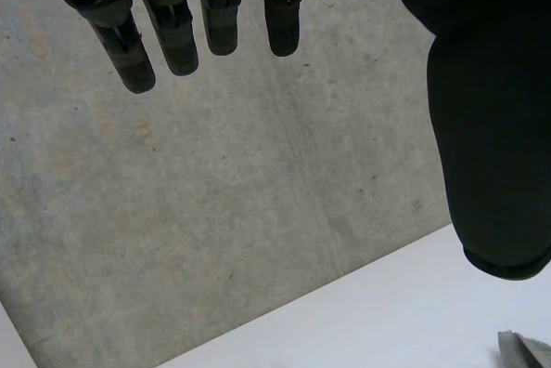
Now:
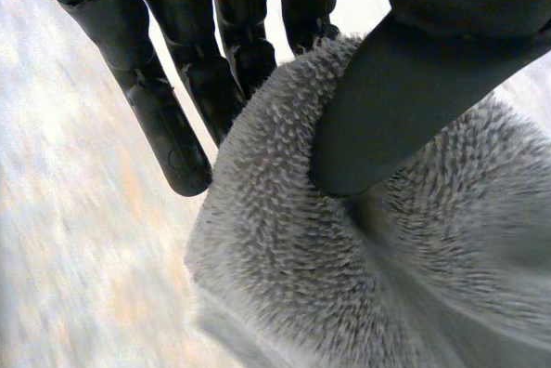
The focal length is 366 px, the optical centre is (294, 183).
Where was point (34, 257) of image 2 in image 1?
out of view
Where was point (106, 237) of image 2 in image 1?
[27, 97]
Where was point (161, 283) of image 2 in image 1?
[93, 138]
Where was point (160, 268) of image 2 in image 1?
[89, 124]
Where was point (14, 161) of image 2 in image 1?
out of view
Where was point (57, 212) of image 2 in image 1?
out of view
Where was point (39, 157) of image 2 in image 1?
out of view
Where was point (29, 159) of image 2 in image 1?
out of view
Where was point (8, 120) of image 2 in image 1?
out of view
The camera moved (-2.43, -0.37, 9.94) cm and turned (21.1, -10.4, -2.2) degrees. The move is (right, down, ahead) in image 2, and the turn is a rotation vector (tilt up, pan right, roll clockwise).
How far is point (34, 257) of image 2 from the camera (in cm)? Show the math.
In image 1: out of view, so can't triangulate
Estimated depth ≈ 52.7 cm
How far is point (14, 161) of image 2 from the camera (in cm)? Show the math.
In image 1: out of view, so can't triangulate
Estimated depth ≈ 54.8 cm
